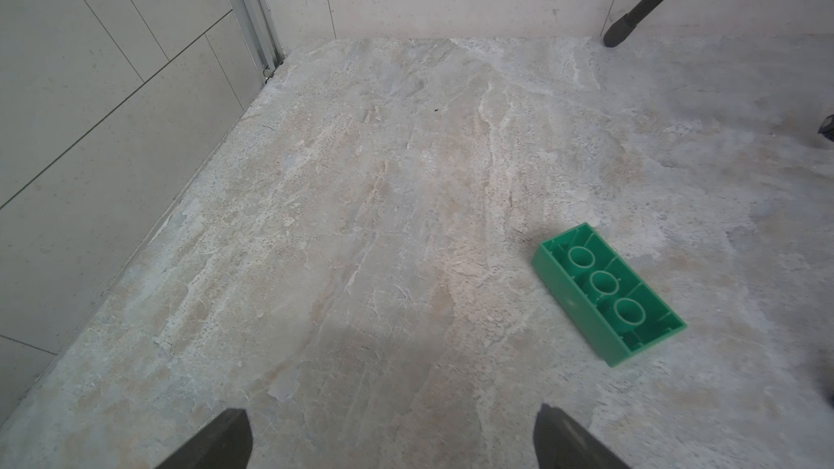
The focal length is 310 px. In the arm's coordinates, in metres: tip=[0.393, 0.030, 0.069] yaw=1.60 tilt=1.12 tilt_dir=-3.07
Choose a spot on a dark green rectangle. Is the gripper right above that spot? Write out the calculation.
Dark green rectangle: at (607, 290)
Spot straight below the gripper: (405, 442)
Offset right in the picture ≈ 0.102 m
Offset up in the picture ≈ 0.057 m
Picture right, in the arm's axes = (cos(yaw), sin(yaw)) = (cos(1.60), sin(1.60)) = (-0.029, 1.000)
Picture up, in the arm's axes = (-sin(yaw), cos(yaw)) = (-1.000, -0.029)
Move = offset right * picture right + offset up * picture up = 0.102 * (-0.029, 1.000) + 0.057 * (-1.000, -0.029) = (-0.060, 0.100) m
Target = tip + move = (0.393, 0.030) + (-0.060, 0.100) = (0.333, 0.130) m
Length of the move = sqrt((-0.060)^2 + 0.100^2) = 0.117 m
Lined up (within 0.02 m)? 0.117 >= 0.02, so no
